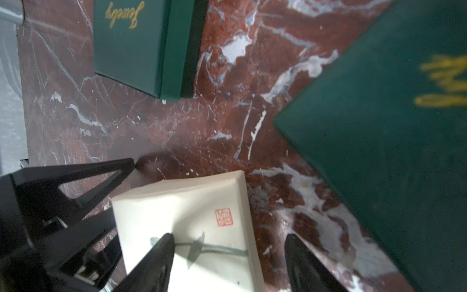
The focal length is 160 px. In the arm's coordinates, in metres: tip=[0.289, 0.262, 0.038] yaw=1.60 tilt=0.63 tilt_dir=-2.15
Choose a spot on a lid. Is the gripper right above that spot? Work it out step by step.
Lid: pixel (192, 210)
Going straight down, the gripper lands at: (229, 240)
Offset right in the picture ≈ -0.017 m
Offset up in the picture ≈ 0.018 m
Picture right, in the arm's axes = (cos(yaw), sin(yaw)) = (cos(1.60), sin(1.60)) = (-0.029, 1.000)
Picture up, in the arm's axes = (-sin(yaw), cos(yaw)) = (-1.000, -0.029)
Move = offset right × picture right + offset up × picture up = -0.017 × (-0.029, 1.000) + 0.018 × (-1.000, -0.029) = (-0.018, -0.018) m
Target = tip + move = (0.289, 0.262) + (-0.018, -0.018) = (0.271, 0.244) m
Length of the move = √((-0.018)² + (-0.018)²) = 0.025 m
Lined up (within 0.02 m)? 0.025 ≥ 0.02, so no
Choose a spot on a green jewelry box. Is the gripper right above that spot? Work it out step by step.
Green jewelry box: pixel (131, 48)
Going straight down, the gripper lands at: (229, 240)
Offset right in the picture ≈ -0.071 m
Offset up in the picture ≈ 0.109 m
Picture right, in the arm's axes = (cos(yaw), sin(yaw)) = (cos(1.60), sin(1.60)) = (-0.029, 1.000)
Picture up, in the arm's axes = (-sin(yaw), cos(yaw)) = (-1.000, -0.029)
Move = offset right × picture right + offset up × picture up = -0.071 × (-0.029, 1.000) + 0.109 × (-1.000, -0.029) = (-0.107, -0.074) m
Target = tip + move = (0.289, 0.262) + (-0.107, -0.074) = (0.182, 0.188) m
Length of the move = √((-0.107)² + (-0.074)²) = 0.130 m
Lined up (within 0.02 m)? 0.130 ≥ 0.02, so no
